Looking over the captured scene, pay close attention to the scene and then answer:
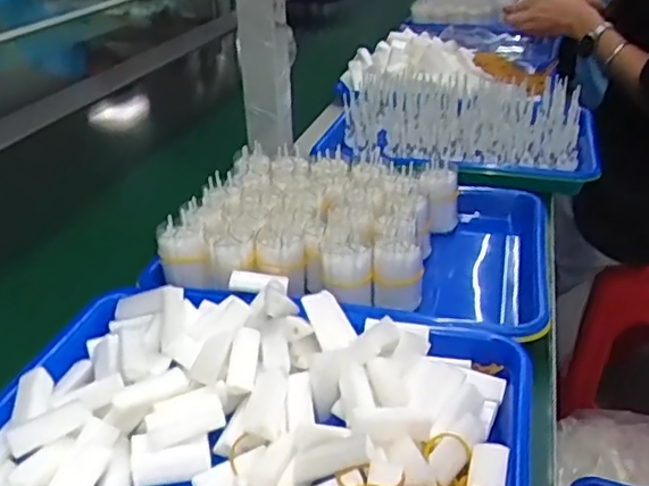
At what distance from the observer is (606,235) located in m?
1.57

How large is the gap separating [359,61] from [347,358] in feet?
2.82

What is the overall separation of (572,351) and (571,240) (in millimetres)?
215

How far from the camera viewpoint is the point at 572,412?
1.25 meters

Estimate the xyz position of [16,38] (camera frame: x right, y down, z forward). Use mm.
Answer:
(-1084, -723, 2467)

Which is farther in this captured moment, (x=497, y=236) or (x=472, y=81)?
(x=472, y=81)

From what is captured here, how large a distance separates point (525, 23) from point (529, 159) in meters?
0.75

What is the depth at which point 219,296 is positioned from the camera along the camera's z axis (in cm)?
53.0

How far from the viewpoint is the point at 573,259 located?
1.31m

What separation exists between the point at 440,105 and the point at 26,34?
1979mm

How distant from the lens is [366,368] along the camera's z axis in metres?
0.46

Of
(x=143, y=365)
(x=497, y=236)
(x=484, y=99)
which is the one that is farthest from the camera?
(x=484, y=99)

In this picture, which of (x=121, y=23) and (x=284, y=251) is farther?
(x=121, y=23)

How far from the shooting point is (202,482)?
0.39 meters

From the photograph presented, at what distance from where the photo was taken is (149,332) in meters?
0.50

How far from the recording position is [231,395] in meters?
0.44

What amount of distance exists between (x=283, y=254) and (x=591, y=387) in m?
0.92

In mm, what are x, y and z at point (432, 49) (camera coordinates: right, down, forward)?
(178, -319, 1123)

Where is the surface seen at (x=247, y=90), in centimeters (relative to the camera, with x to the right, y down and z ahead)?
(-8.3, -16.5, 74.3)

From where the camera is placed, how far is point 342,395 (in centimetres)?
44.0

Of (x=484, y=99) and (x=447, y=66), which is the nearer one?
(x=484, y=99)

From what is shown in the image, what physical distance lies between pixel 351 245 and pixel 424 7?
169.0 cm

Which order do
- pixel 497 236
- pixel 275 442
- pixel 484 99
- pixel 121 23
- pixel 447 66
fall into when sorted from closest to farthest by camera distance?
1. pixel 275 442
2. pixel 497 236
3. pixel 484 99
4. pixel 447 66
5. pixel 121 23
